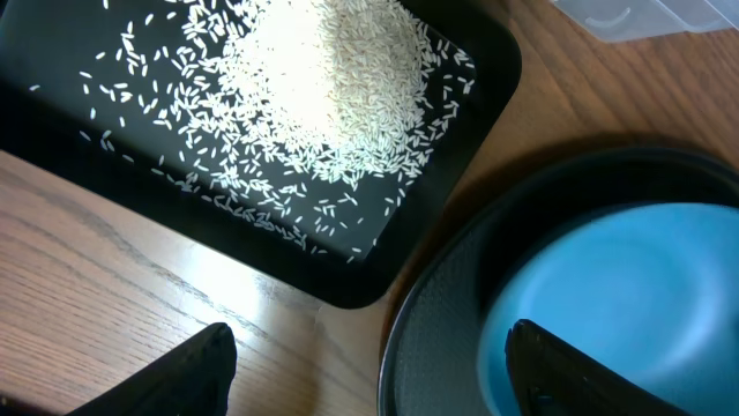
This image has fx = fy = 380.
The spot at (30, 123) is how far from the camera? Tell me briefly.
Approximately 0.213 meters.
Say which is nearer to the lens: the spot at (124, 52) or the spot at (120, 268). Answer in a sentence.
The spot at (124, 52) is nearer.
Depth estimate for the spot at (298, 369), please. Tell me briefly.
Estimated at 0.285 meters.
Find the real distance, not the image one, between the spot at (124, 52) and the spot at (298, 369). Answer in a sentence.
My estimate is 0.240 meters.
